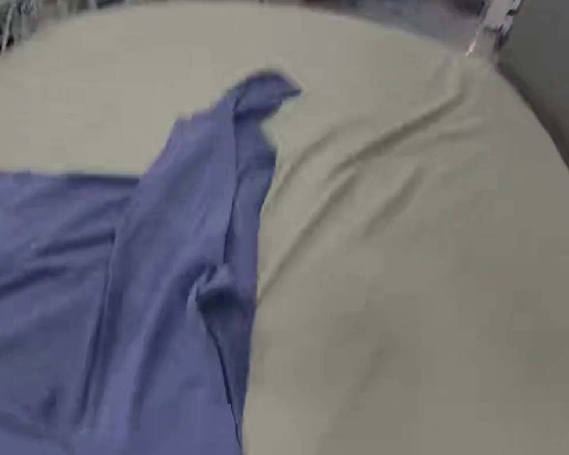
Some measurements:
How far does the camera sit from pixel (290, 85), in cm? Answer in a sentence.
Pixel (290, 85) has a depth from the camera of 67.1cm.
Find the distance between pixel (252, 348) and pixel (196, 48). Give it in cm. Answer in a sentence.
The real-world distance between pixel (252, 348) and pixel (196, 48) is approximately 86.6cm.
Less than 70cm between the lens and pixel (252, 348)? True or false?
true
